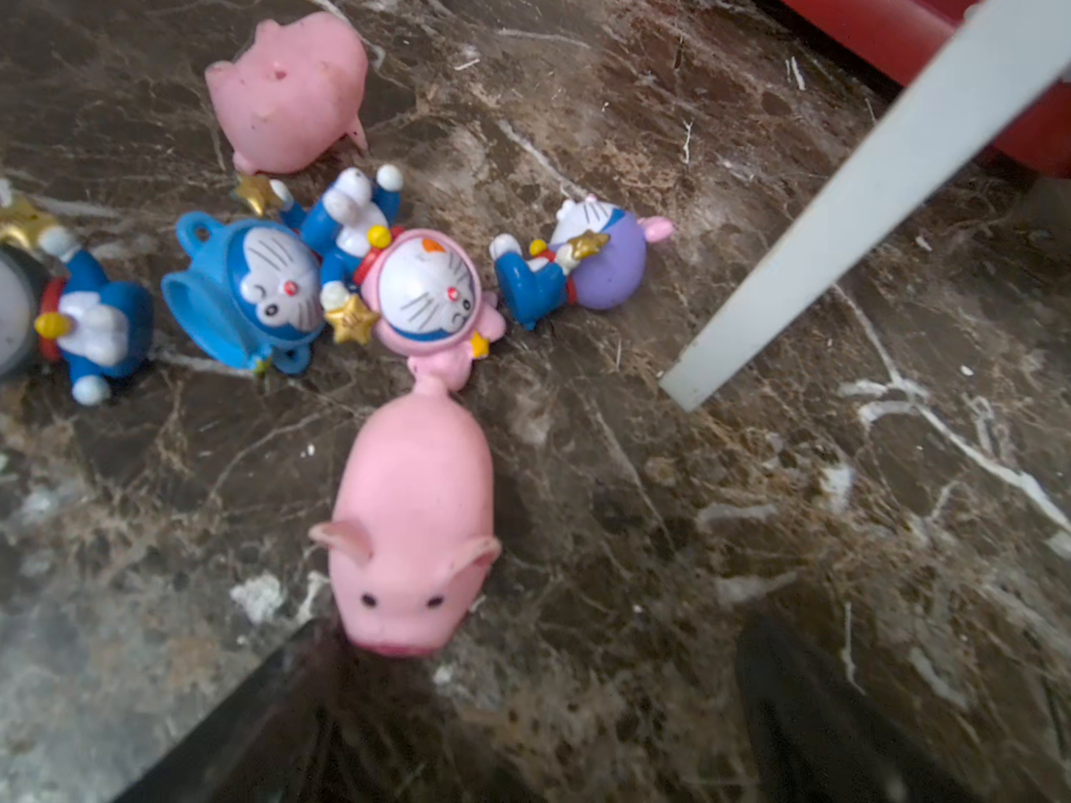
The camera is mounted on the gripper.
Please work out how wide the pink pig at (285, 98) is. In inches, please.
1.7 inches
Guess how far the pink pig at (285, 98) is from the lens. In inches, please.
5.3 inches
